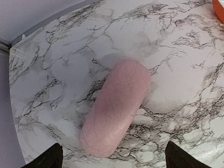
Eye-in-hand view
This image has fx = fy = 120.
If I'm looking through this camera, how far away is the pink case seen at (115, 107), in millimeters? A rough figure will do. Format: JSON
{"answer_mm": 164}
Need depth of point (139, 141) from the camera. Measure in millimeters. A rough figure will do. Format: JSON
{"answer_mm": 187}
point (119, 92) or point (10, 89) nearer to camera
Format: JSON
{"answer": "point (119, 92)"}
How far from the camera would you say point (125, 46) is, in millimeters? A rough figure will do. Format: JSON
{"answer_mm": 216}
